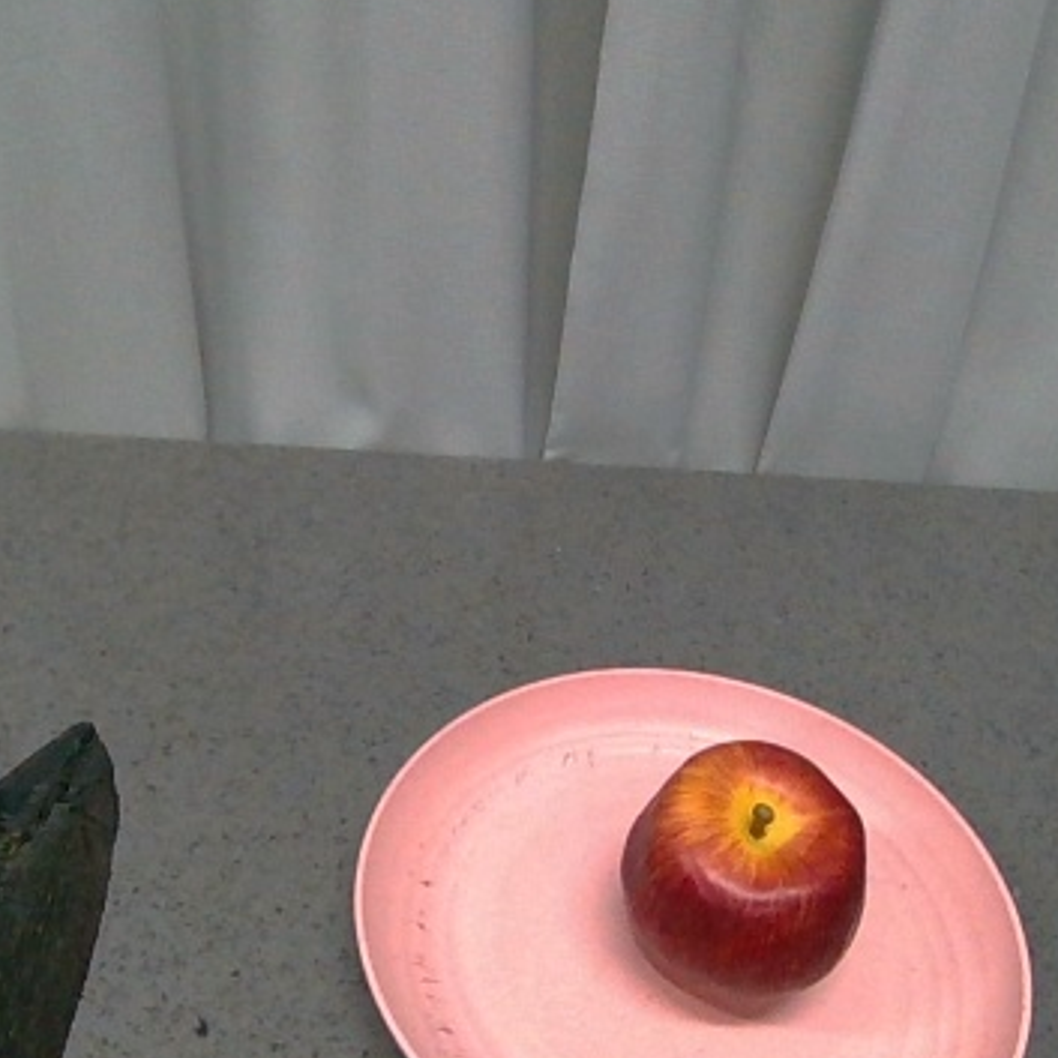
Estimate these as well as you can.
The breadth of the apple is about 79 mm.
Seen from the camera, the apple lies at a depth of 364 mm.
